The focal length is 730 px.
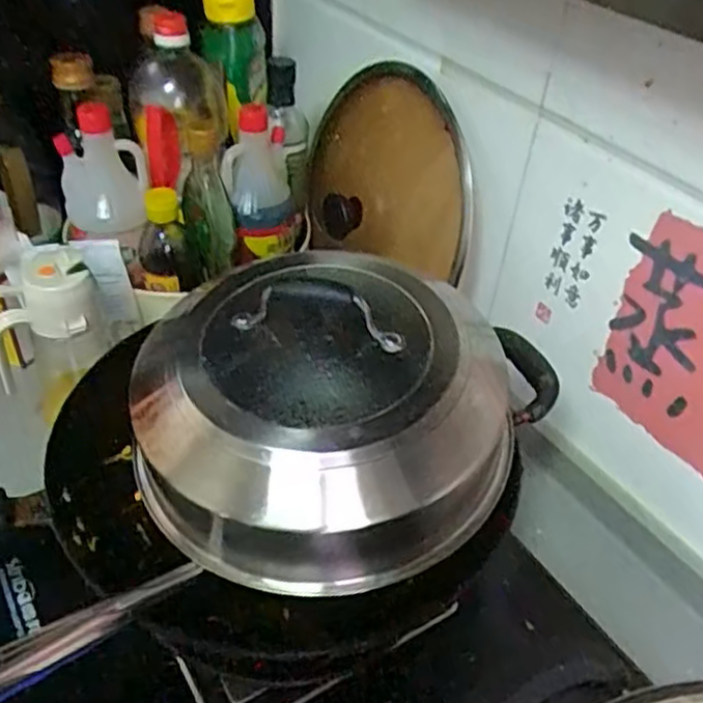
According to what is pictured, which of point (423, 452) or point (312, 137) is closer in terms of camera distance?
point (423, 452)

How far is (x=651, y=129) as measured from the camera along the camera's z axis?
1.778ft

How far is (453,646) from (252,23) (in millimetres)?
679

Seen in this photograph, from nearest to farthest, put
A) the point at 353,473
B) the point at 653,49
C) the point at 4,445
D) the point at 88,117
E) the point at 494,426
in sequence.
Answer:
1. the point at 353,473
2. the point at 494,426
3. the point at 653,49
4. the point at 88,117
5. the point at 4,445

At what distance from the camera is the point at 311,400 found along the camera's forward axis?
17.27 inches

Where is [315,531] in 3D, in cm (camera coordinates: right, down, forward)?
(-2.0, 10.3, 41.4)

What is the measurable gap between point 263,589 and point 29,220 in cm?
55.9

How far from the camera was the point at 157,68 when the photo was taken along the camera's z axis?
72.9cm

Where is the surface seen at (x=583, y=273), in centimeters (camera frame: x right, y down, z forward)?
(19.9, -6.7, 62.5)

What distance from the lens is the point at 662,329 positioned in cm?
57.4

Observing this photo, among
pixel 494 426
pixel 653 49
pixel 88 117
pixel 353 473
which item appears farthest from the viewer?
pixel 88 117

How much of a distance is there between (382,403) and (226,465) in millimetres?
99

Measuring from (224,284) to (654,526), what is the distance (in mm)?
428

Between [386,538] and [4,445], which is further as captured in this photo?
[4,445]

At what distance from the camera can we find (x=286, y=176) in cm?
75.2

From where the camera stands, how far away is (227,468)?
42.6cm

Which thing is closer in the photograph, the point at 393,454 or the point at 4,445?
the point at 393,454

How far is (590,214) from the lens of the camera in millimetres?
601

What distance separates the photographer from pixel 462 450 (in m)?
0.436

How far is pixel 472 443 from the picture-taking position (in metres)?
0.442

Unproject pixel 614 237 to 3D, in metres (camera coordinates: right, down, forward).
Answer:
(0.212, -0.092, 0.586)

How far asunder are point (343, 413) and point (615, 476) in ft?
1.131

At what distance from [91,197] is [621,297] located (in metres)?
0.514
